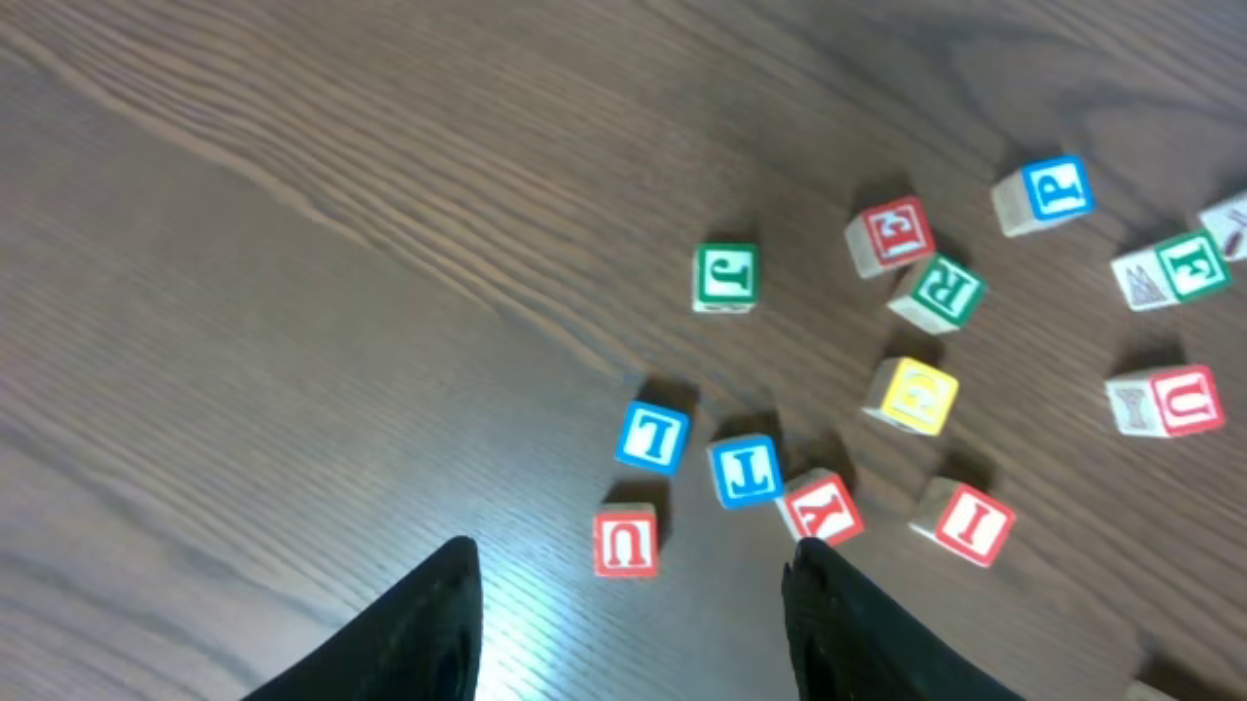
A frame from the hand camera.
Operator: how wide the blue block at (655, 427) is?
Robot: About 3.0 cm, judging by the image.
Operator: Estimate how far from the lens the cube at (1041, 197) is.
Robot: About 31.5 cm from the camera.
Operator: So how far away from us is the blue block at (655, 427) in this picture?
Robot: Roughly 31.1 cm from the viewpoint.
